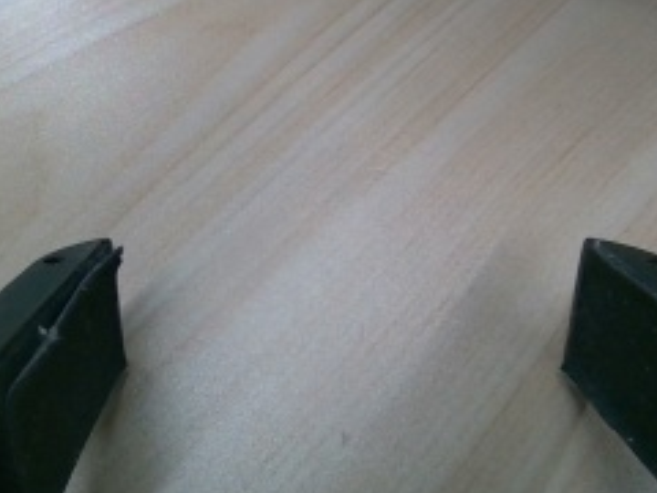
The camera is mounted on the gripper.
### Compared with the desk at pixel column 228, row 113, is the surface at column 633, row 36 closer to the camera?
no

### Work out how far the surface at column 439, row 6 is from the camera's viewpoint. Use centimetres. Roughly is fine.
About 19 centimetres from the camera.

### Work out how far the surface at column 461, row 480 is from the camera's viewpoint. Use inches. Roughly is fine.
5 inches or so.

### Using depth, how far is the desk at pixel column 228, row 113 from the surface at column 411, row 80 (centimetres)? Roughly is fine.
My estimate is 5 centimetres.

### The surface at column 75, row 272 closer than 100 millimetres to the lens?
yes

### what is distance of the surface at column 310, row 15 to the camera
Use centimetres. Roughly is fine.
18 centimetres.

